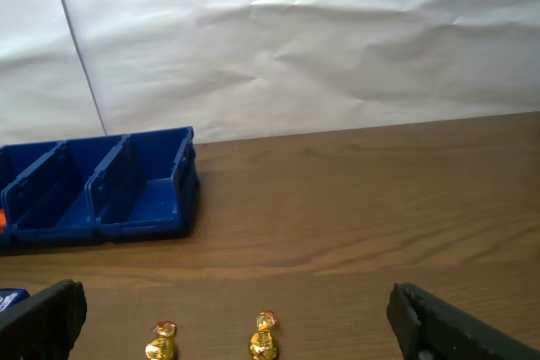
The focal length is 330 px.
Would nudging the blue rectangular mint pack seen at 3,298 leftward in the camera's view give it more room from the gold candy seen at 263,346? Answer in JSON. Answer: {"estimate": "yes"}
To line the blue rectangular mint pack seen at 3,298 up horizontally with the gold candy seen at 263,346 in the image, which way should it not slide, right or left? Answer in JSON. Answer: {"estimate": "left"}
